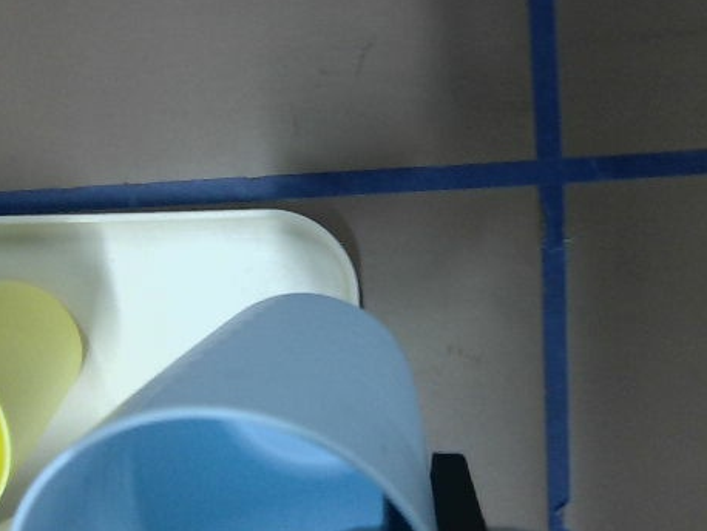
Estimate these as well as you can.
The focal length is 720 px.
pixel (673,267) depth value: 28.9 centimetres.
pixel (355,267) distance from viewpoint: 29.5 centimetres.
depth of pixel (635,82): 27.3 centimetres.
